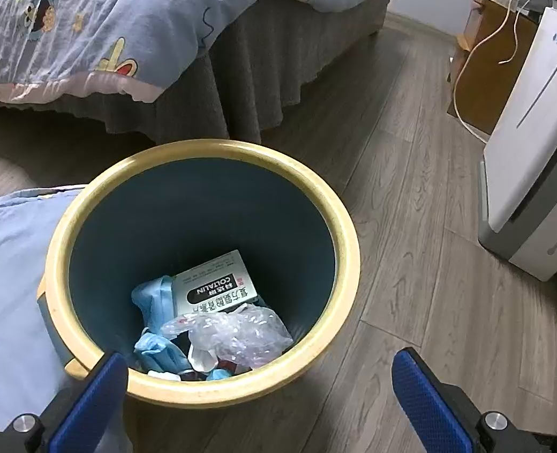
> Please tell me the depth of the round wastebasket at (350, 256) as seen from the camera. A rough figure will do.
Roughly 25 centimeters
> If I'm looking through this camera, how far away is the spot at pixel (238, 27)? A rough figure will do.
Roughly 37 centimeters
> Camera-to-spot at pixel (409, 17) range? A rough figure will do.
Roughly 217 centimeters
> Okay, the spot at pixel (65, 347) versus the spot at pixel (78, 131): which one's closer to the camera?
The spot at pixel (65, 347)
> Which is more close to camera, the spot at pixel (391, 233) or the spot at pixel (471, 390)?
The spot at pixel (471, 390)
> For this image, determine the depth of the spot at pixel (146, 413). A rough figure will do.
Roughly 37 centimeters
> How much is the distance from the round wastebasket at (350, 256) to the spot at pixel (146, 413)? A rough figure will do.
Roughly 35 centimeters
